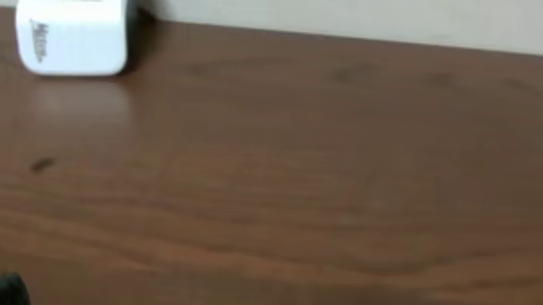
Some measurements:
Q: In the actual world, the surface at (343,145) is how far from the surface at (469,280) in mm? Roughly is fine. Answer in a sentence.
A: The distance of the surface at (343,145) from the surface at (469,280) is about 148 mm.
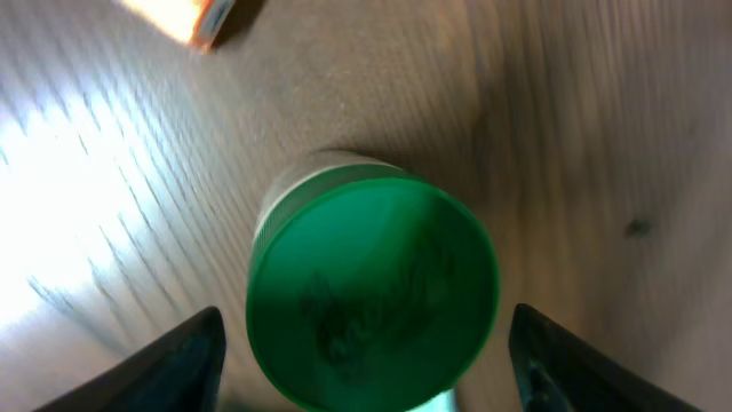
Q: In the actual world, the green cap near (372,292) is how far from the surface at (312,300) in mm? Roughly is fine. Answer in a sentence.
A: The distance of the green cap near (372,292) from the surface at (312,300) is about 15 mm.
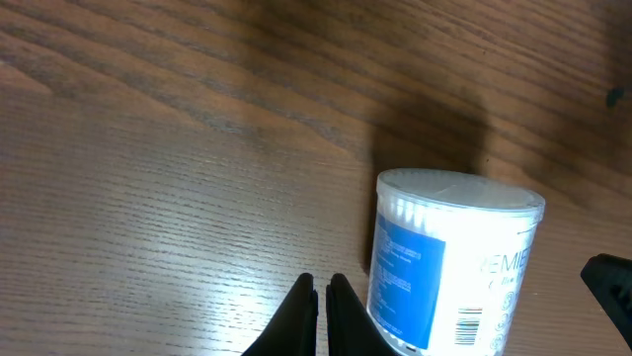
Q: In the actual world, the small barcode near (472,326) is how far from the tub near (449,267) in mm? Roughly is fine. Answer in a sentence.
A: The distance of the small barcode near (472,326) from the tub near (449,267) is about 33 mm.
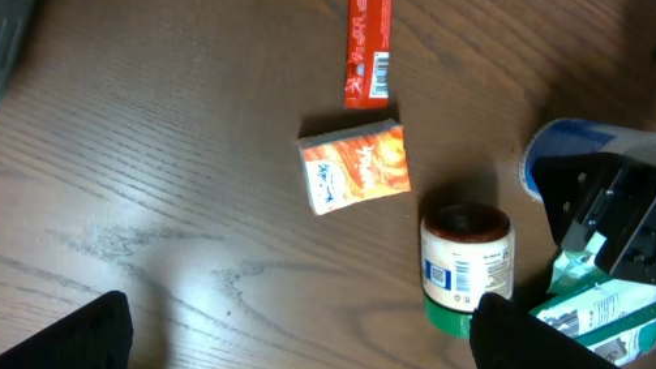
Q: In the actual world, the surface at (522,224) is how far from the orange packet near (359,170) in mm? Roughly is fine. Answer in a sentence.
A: The distance of the surface at (522,224) from the orange packet near (359,170) is about 178 mm.
